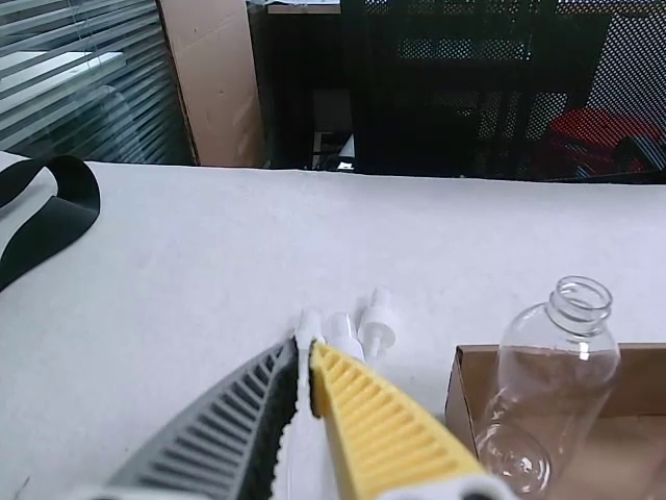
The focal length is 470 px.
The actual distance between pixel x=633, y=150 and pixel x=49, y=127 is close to 94.9 centimetres.
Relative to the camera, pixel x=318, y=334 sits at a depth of 31.4 centimetres.
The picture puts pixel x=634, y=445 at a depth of 24.1 centimetres.
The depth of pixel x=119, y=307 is 34.3 centimetres.
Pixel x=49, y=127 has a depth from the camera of 86.5 centimetres.
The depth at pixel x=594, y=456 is 23.7 centimetres.
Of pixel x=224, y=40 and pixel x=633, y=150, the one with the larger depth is pixel x=224, y=40.
